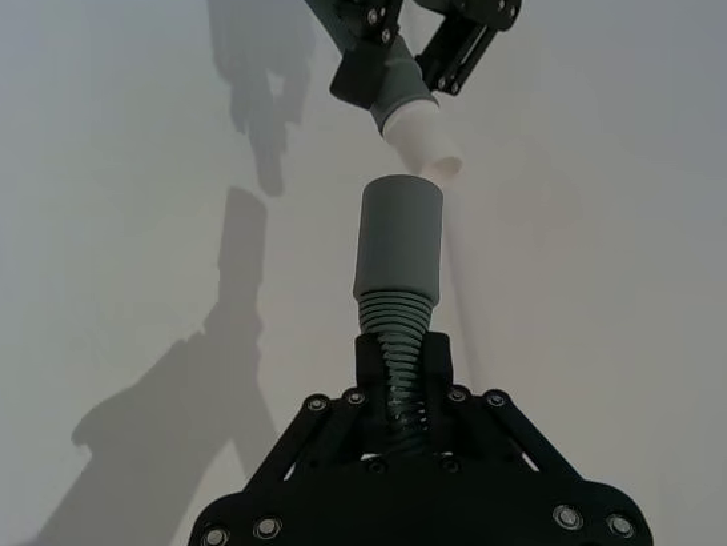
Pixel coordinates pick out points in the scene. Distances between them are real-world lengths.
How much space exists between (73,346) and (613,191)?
49.5 cm

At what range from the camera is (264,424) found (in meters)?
0.297

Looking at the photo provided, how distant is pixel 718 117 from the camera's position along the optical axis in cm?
48.3

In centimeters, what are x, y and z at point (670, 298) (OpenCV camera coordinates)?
(29.7, 2.5, 49.3)

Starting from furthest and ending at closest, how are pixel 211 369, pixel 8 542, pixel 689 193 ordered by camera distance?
pixel 689 193 > pixel 211 369 > pixel 8 542

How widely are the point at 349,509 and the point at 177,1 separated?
31.2 centimetres

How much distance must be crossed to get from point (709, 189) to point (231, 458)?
1.576 feet

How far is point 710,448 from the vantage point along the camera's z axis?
0.468 m

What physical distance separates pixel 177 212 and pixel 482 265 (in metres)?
0.387

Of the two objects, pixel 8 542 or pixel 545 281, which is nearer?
pixel 8 542

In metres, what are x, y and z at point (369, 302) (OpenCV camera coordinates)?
(0.002, 0.010, 0.167)

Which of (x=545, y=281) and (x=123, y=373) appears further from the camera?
(x=545, y=281)

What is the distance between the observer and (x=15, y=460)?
199 mm

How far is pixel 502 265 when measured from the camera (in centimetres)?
57.9

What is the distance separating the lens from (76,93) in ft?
0.833

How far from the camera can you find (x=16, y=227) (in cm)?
22.0

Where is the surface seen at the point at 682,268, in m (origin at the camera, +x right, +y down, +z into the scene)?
(0.306, -0.004, 0.488)

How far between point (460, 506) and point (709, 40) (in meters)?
0.563

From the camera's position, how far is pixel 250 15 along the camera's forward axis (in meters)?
0.366

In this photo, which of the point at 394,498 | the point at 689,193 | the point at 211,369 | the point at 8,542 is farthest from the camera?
the point at 689,193

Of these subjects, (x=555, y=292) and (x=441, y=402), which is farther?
(x=555, y=292)

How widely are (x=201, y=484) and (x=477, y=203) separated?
43.9cm

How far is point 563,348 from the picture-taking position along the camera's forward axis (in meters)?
0.543
